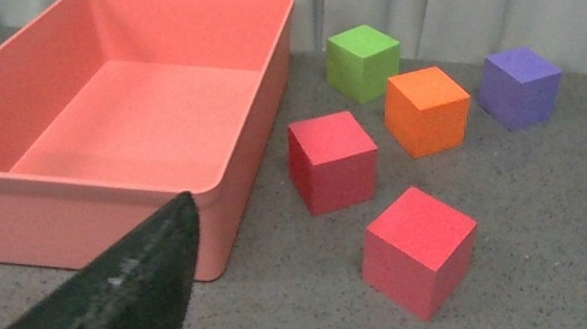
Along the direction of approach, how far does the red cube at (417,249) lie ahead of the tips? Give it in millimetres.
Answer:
about 211 millimetres
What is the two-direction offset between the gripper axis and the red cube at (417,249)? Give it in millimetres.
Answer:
right 28 millimetres, down 211 millimetres
